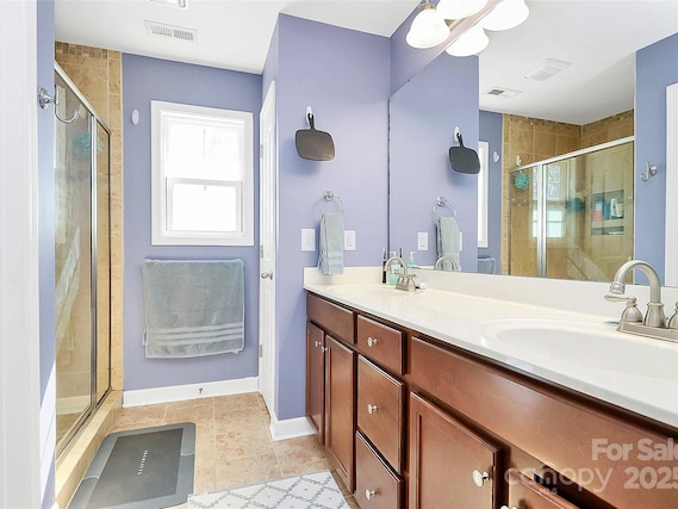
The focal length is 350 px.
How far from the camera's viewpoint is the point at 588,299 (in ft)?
3.70

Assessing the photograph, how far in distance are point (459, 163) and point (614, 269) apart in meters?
0.88

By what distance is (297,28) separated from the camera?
2004mm

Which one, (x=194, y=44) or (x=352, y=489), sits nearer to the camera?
(x=352, y=489)

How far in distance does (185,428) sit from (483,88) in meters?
2.41

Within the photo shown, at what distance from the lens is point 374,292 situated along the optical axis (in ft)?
5.83

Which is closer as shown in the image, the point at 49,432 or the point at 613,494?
the point at 613,494

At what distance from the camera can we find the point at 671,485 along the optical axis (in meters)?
0.45

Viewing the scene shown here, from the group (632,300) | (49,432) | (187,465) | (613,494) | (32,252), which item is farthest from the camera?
(187,465)

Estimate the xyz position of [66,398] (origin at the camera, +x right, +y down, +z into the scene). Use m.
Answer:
(-1.38, 0.73, 1.75)

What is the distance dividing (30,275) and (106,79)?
191 cm

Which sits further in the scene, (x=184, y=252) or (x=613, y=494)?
(x=184, y=252)

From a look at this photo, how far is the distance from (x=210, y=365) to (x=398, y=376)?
1935 mm

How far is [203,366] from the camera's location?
2.57 meters

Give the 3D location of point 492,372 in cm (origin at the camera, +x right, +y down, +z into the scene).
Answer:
(31, 24, 72)

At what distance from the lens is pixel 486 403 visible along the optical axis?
2.43ft

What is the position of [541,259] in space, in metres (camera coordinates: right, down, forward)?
(0.74, 0.02, 1.31)

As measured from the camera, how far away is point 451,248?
183 centimetres

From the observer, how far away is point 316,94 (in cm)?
205

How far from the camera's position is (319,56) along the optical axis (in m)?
2.05

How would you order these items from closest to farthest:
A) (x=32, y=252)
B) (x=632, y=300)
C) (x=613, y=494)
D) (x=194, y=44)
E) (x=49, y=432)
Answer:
(x=613, y=494), (x=632, y=300), (x=32, y=252), (x=49, y=432), (x=194, y=44)

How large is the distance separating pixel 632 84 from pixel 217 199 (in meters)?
2.38

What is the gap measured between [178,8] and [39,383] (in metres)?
1.94
